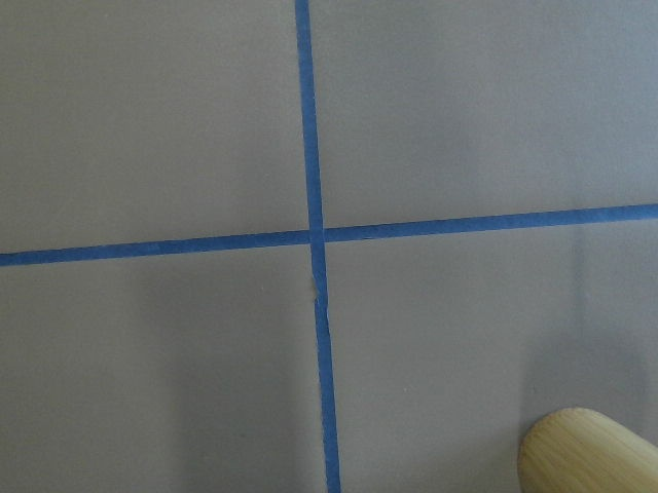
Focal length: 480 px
I'm wondering how far the spot at pixel <25, 166> is from the spot at pixel <97, 207>.
[a] 0.063 metres [b] 0.130 metres
Answer: a
How far from the camera would you say the spot at pixel <25, 166> is?
[a] 0.349 metres [b] 0.720 metres
Answer: a
Give me the depth of the spot at pixel <65, 421>.
[a] 0.345 metres [b] 0.216 metres
Answer: a
How much distance separates the camera from the spot at pixel <629, 407>?
[a] 0.918 metres [b] 0.330 metres [c] 0.198 metres [d] 0.550 metres
Answer: b
What's the z-distance of the spot at pixel <525, 346> from the camera?
[a] 0.334 metres [b] 0.177 metres
Answer: a
Estimate how far the spot at pixel <525, 346> lies from the spot at pixel <553, 211> in the physical scene.
[a] 0.206 metres [b] 0.097 metres
Answer: b
What's the camera depth reading for the spot at pixel <97, 207>?
[a] 0.090 metres [b] 0.679 metres [c] 0.177 metres [d] 0.347 metres
Answer: d
